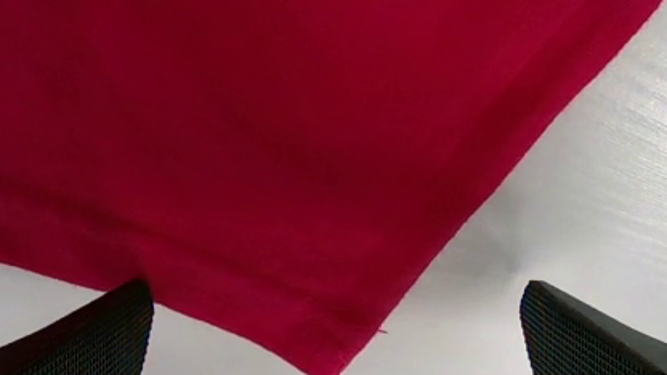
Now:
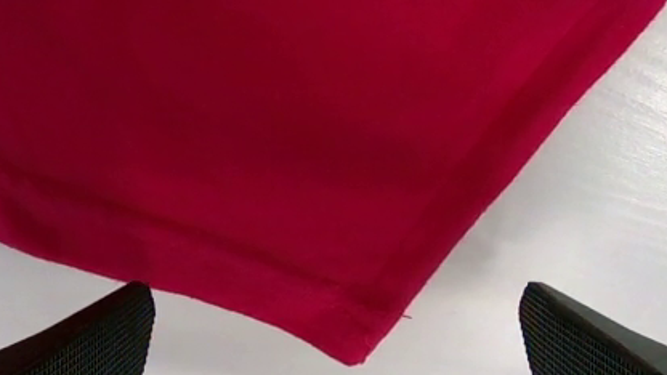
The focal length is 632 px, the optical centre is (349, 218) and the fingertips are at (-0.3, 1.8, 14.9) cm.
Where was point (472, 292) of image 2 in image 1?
[459, 309]
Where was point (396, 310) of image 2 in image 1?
[372, 324]
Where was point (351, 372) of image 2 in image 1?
out of view
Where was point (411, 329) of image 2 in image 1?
[393, 346]
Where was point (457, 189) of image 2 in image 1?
[439, 199]
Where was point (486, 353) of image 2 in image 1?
[473, 372]
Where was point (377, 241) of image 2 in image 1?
[353, 251]
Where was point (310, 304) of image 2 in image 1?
[281, 315]
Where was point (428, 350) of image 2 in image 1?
[414, 368]
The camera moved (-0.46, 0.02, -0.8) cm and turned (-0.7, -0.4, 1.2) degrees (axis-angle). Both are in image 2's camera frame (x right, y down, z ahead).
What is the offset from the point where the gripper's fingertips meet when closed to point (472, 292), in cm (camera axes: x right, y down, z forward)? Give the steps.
In image 1: (459, 309)
Lens distortion: small
With the camera's turn undone = (459, 309) rotated by (0.7, 0.4, -1.2) degrees = (465, 299)
Disparity in x = 465 - 472 = -7 px, too small to triangulate
Estimated depth ≈ 17.1 cm
Right of the camera = (x - centre x) × depth / focal length = (472 - 349) × 17.1 / 632 = 3.3 cm
Down from the camera = (y - centre y) × depth / focal length = (292 - 218) × 17.1 / 632 = 2.0 cm
From the fingertips = (right, down, depth) - fingertips = (3.3, 2.0, 17.1) - (-0.3, 1.8, 14.9) = (3.6, 0.2, 2.2) cm
Between the fingers? maybe
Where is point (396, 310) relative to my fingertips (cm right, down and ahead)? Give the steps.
In image 1: (372, 324)
Lens distortion: small
With the camera's turn undone = (372, 324) rotated by (0.7, 0.4, -1.2) degrees = (379, 316)
Disparity in x = 379 - 396 = -17 px
Pixels from centre = 379 - 349 = 30 px
Depth = (focal length × move right - pixels from centre × move ahead) / disparity = (632 × (-0.46) - 30 × (-0.8)) / (-17) = (-290.72 - (-24)) / (-17) = -266.72 / (-17) = 15.7 cm
Right of the camera = (x - centre x) × depth / focal length = (396 - 349) × 15.7 / 632 = 1.2 cm
Down from the camera = (y - centre y) × depth / focal length = (310 - 218) × 15.7 / 632 = 2.3 cm
From the fingertips = (right, down, depth) - fingertips = (1.2, 2.3, 15.7) - (-0.3, 1.8, 14.9) = (1.5, 0.5, 0.8) cm
Between the fingers? yes
